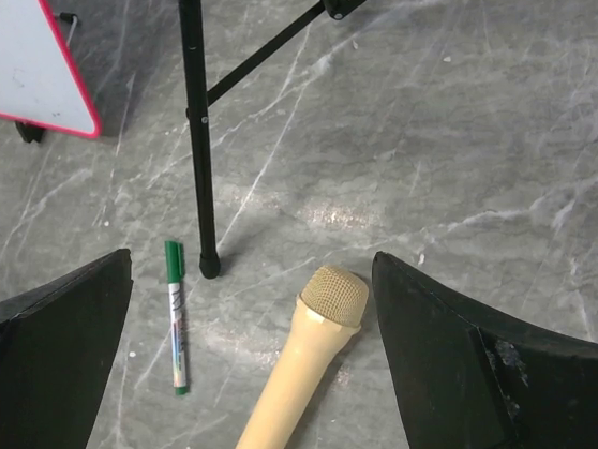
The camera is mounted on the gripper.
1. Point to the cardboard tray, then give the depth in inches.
There isn't a cardboard tray in this view.
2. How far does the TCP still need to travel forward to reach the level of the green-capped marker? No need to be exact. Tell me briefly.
4 inches in the pointing direction.
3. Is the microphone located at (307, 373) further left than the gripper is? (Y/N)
N
